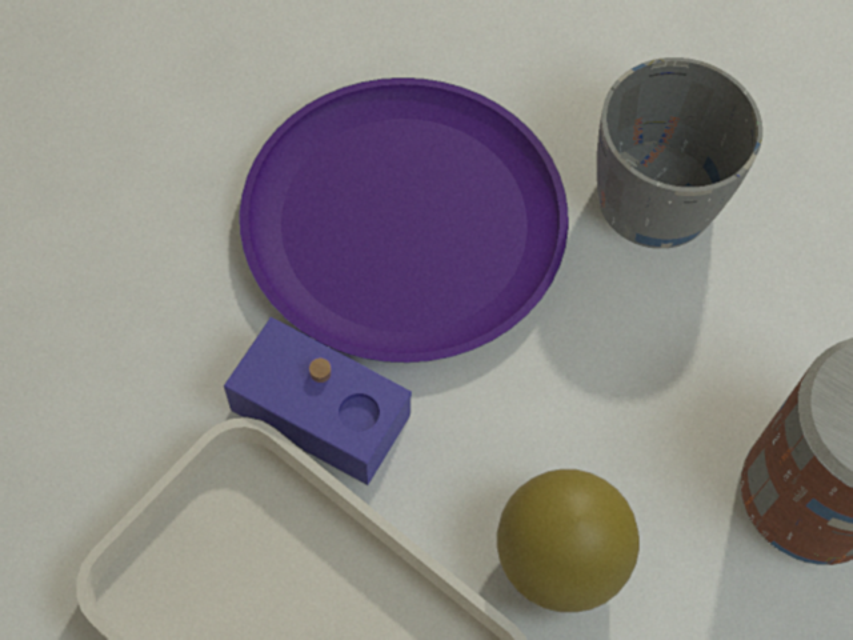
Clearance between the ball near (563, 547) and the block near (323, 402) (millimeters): 66
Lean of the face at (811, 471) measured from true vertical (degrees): 0
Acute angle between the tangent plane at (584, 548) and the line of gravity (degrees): 67
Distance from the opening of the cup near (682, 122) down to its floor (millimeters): 66
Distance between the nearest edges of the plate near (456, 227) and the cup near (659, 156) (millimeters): 17
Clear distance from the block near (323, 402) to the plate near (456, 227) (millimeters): 7
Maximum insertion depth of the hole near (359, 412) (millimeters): 5
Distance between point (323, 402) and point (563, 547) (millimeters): 137
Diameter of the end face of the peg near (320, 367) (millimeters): 10
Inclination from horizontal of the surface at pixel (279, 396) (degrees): 0
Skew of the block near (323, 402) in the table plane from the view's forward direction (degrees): 64
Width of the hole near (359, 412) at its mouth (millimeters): 20
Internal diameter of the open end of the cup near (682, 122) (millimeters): 76
